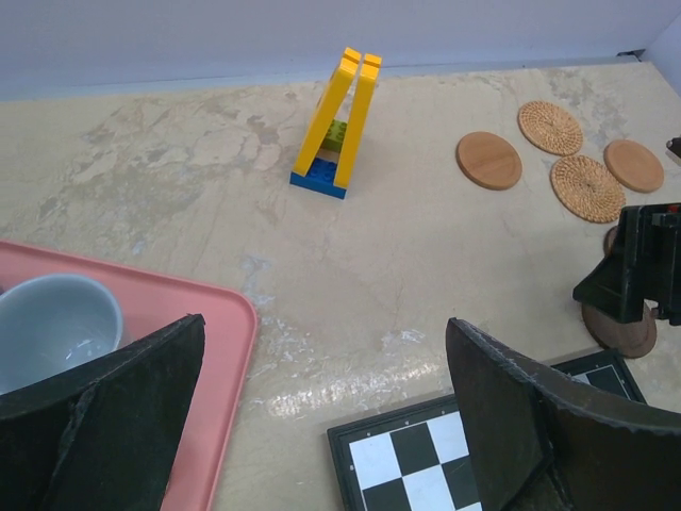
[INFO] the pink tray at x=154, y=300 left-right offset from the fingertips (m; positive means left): 0.168
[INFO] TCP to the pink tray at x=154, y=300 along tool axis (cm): 14.6
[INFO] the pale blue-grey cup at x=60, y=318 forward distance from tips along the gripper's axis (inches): 3.7
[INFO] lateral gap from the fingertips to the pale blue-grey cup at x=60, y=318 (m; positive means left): 0.210
